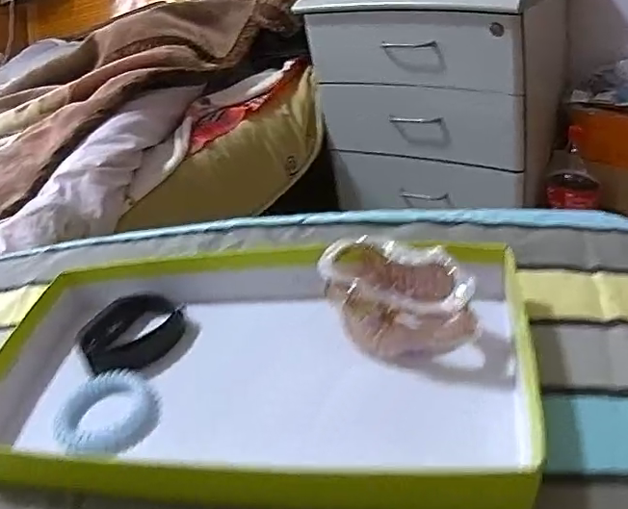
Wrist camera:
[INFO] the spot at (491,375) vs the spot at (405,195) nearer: the spot at (491,375)
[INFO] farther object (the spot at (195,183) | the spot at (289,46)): the spot at (289,46)
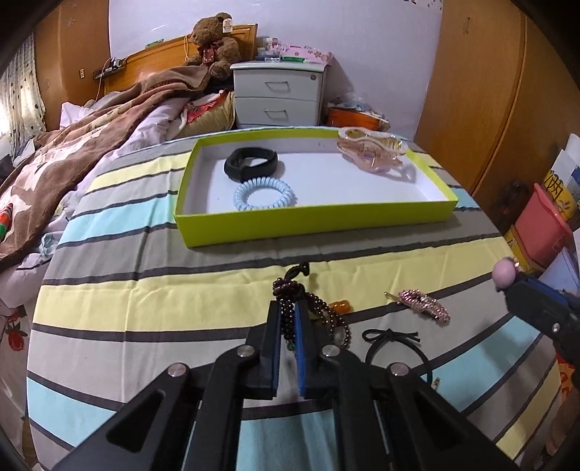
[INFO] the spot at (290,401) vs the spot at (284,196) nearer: the spot at (290,401)
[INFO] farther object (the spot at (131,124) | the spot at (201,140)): the spot at (131,124)
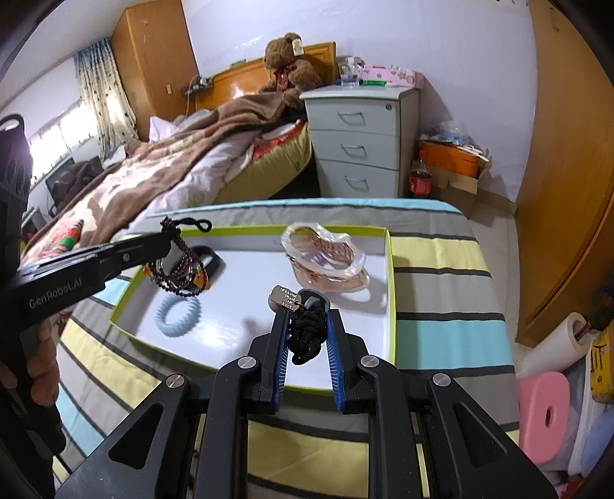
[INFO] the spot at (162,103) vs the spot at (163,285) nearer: the spot at (163,285)
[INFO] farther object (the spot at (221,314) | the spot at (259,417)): the spot at (221,314)
